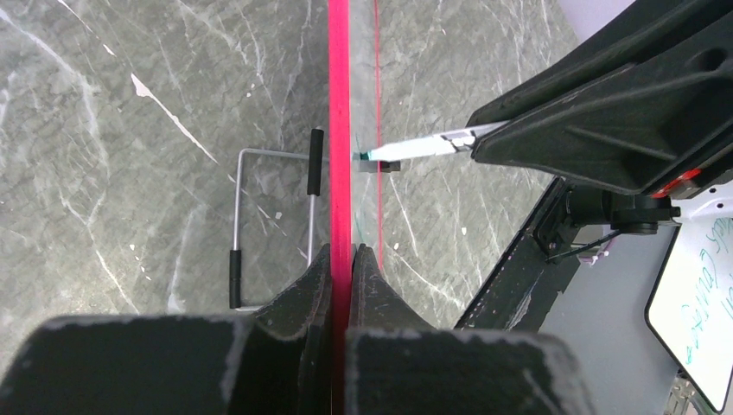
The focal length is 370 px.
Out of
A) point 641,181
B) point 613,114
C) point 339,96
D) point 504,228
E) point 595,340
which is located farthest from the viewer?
point 595,340

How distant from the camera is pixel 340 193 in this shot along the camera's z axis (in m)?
0.109

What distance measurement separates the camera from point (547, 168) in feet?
0.541

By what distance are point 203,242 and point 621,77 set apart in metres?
0.324

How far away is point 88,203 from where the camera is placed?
11.74 inches

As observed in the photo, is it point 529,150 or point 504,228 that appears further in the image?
point 504,228

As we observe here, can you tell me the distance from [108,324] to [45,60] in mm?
366

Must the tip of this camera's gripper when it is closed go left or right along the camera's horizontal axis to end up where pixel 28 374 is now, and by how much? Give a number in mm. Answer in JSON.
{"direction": "left", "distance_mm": 22}

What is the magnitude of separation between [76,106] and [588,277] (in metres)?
0.697

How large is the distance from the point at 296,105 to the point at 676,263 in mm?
812

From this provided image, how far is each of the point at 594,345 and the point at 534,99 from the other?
597 millimetres

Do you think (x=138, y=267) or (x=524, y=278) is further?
(x=524, y=278)

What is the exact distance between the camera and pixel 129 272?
309mm

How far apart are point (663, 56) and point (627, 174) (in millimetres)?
54

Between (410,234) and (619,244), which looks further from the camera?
(619,244)

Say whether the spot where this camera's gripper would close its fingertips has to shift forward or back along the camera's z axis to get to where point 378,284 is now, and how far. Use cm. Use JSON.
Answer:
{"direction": "back", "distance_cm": 4.9}

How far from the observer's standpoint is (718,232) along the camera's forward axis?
0.841 meters

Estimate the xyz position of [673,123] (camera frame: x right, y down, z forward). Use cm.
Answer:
(12.5, -3.5, 14.9)

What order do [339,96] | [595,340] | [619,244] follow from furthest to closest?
[619,244], [595,340], [339,96]

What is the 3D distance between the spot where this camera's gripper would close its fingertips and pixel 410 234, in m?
0.302

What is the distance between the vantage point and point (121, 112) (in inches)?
12.32

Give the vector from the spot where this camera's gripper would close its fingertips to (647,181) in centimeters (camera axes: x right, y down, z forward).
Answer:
(13.1, -3.0, 1.4)

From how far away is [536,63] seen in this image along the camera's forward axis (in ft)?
1.900

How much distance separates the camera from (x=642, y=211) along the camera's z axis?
0.462m

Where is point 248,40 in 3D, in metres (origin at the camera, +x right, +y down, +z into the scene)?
(-0.116, -0.168, 0.368)

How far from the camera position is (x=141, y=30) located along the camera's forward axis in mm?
323

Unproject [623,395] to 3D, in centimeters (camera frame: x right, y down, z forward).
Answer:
(44.1, 31.7, 63.0)
